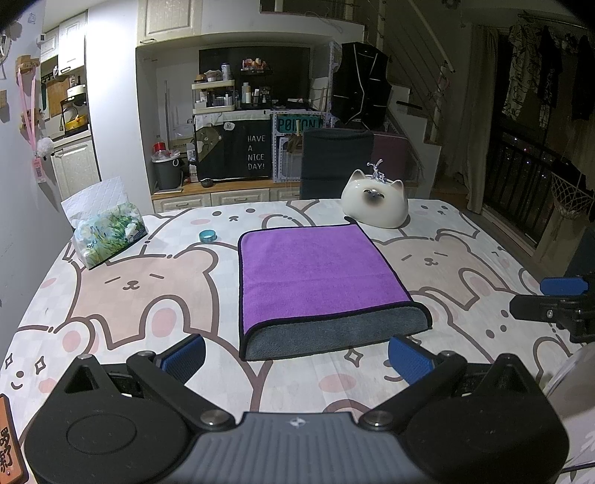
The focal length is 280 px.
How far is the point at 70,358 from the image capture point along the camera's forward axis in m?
0.318

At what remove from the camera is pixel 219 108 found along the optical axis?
1811 mm

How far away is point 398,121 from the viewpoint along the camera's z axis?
2005mm

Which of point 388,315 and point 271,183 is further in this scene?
point 271,183

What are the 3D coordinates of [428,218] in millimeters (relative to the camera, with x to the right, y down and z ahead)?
(385, -155, 735)

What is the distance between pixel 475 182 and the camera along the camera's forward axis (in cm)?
253.3

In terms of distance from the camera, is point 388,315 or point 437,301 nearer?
point 388,315

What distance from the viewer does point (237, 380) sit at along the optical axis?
338 mm

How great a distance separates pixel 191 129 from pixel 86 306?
229.4 cm

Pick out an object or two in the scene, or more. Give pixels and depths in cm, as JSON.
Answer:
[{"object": "bear-print cloth", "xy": [148, 282], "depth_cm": 47.4}]

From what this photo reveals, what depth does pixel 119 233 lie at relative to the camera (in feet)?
1.757

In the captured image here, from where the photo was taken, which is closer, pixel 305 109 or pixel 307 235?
pixel 307 235

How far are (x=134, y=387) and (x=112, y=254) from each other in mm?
574

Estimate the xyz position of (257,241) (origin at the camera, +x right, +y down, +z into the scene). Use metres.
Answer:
(-0.083, -0.066, 0.590)

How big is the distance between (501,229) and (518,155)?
85.5cm

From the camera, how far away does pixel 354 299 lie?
0.464 metres

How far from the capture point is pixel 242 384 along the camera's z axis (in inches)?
13.17

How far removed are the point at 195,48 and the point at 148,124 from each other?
31.16 inches
